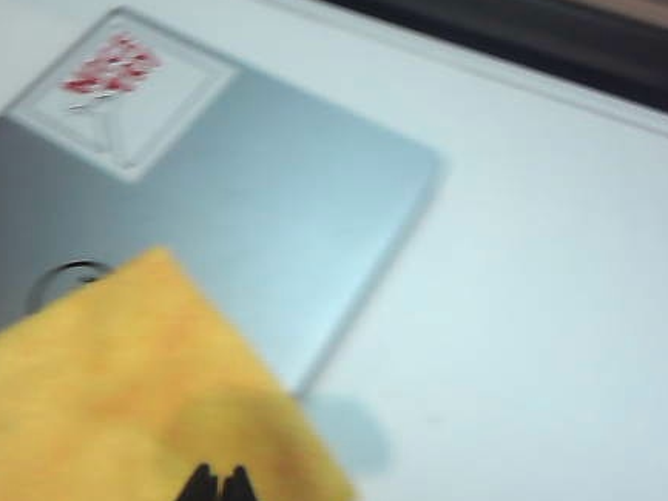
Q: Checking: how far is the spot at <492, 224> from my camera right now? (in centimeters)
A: 36.5cm.
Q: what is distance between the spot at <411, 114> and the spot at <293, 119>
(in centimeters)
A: 7.1cm.
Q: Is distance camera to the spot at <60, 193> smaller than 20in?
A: Yes.
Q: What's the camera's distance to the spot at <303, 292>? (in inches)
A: 12.7in.
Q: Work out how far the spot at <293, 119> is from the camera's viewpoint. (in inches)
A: 14.5in.
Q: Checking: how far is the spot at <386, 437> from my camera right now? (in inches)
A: 12.4in.
